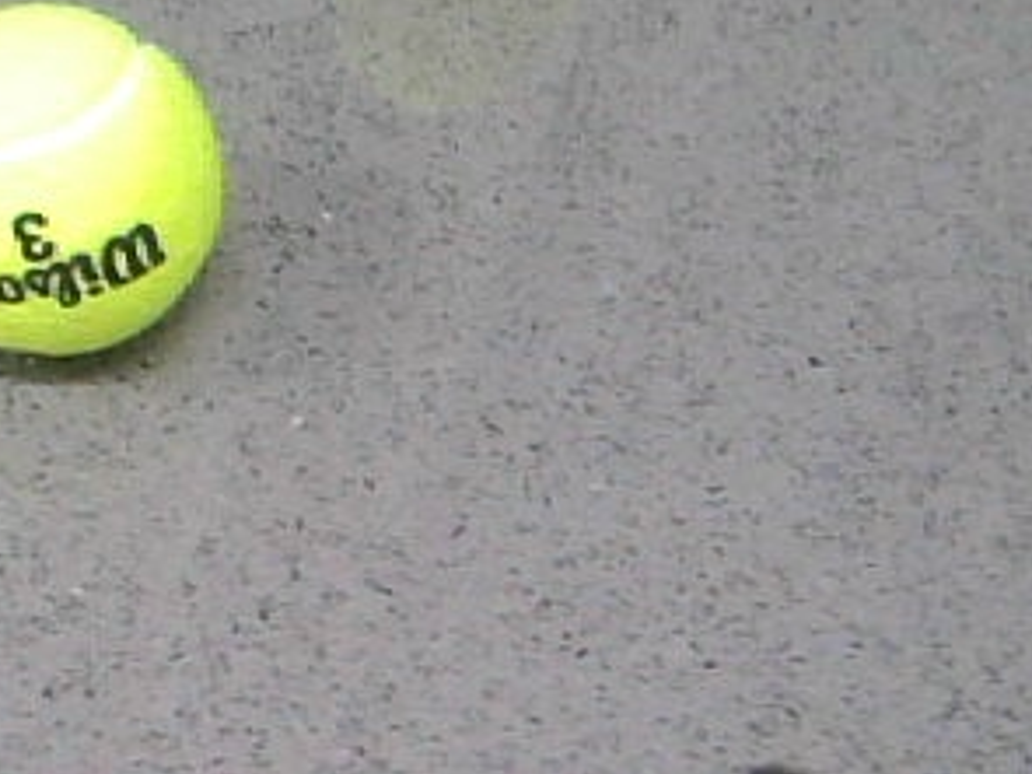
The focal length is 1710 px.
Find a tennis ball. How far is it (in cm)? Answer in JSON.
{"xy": [50, 169], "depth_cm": 31.2}
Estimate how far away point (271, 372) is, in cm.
36.7
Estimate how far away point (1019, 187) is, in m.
0.428
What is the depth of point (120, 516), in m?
0.341
